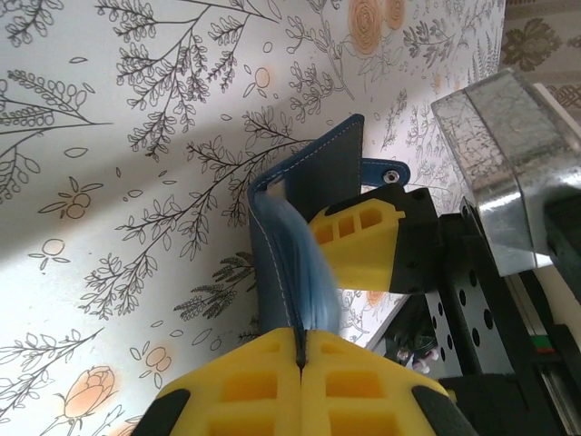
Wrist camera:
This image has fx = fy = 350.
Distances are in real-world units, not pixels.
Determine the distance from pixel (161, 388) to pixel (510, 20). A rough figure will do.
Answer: About 24 in
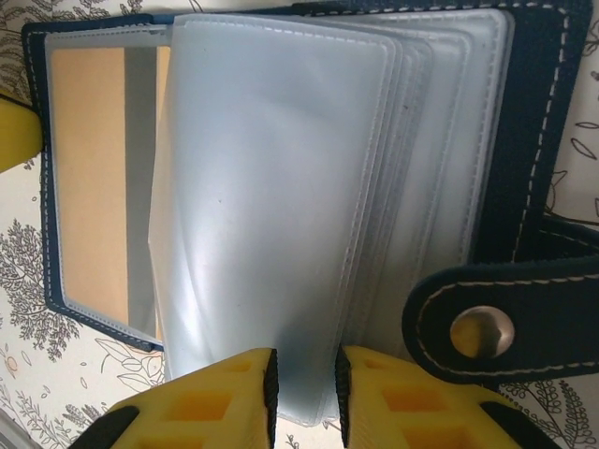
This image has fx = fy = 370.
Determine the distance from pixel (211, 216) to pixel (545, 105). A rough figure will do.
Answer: About 3 in
